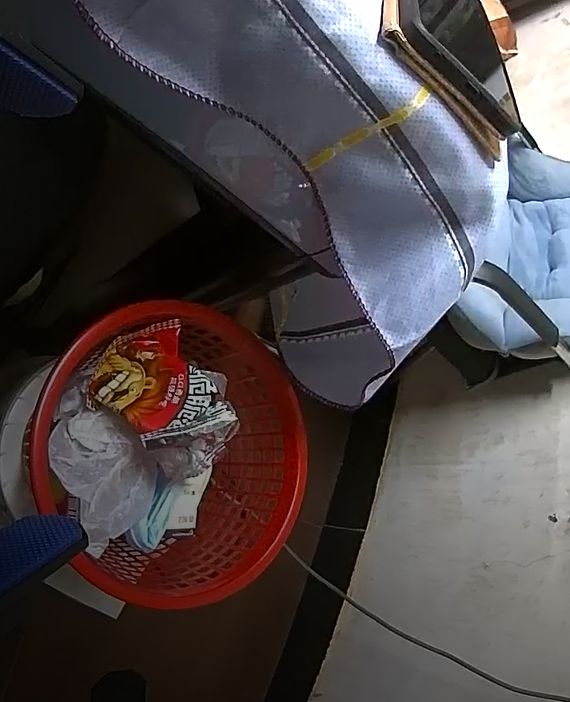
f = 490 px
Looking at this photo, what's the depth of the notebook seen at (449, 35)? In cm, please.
17.0 cm
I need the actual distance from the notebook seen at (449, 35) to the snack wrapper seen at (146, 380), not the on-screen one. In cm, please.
25.3 cm
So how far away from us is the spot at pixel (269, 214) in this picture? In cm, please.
23.4 cm
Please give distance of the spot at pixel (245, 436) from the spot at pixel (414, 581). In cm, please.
68.0 cm
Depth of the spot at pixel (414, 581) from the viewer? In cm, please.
86.6 cm
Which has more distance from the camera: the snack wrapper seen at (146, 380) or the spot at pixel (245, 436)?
The spot at pixel (245, 436)
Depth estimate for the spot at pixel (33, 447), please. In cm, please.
23.9 cm
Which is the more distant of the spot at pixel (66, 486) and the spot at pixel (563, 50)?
The spot at pixel (563, 50)
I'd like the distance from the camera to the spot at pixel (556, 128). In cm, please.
106.7 cm
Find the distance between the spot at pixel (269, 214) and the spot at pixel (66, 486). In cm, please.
19.2 cm
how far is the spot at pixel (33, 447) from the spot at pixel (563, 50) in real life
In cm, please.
166.6 cm
